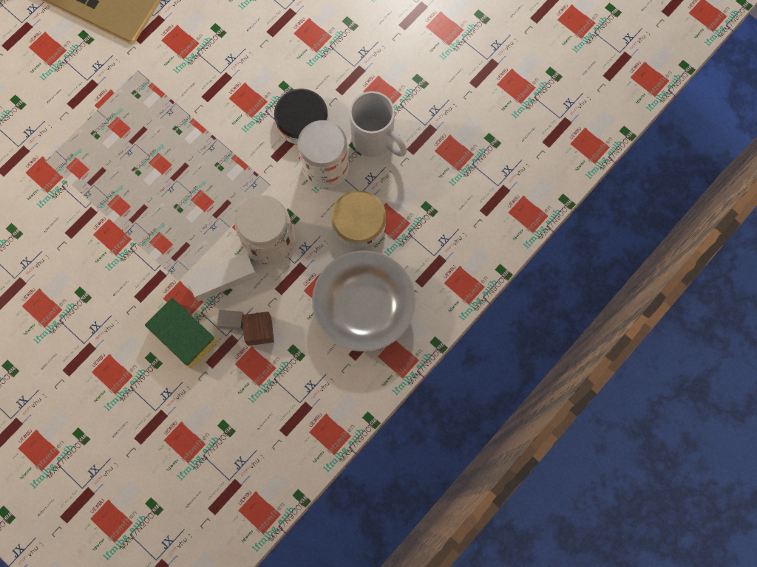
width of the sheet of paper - 0.2 m
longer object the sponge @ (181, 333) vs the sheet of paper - the sheet of paper
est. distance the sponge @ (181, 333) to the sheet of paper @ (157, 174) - 0.3 m
